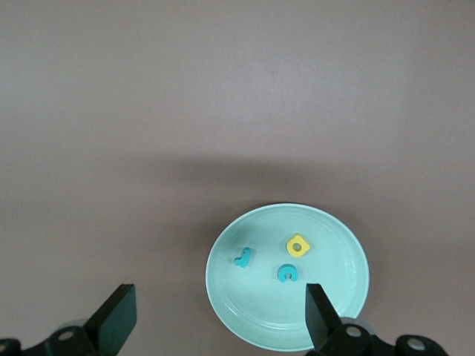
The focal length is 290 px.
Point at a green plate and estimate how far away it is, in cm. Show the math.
Pixel: (261, 308)
Endpoints: (222, 320), (349, 230)
Size in pixels = sqrt((349 - 222)**2 + (320 - 230)**2) = 156 px
Actual size ~ 19.5 cm
Depth = focal length * actual size / size in pixels = 290 * 19.5 / 156 = 36.2 cm
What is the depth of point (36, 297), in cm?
40.5
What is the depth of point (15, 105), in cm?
35.4
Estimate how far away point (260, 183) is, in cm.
35.3
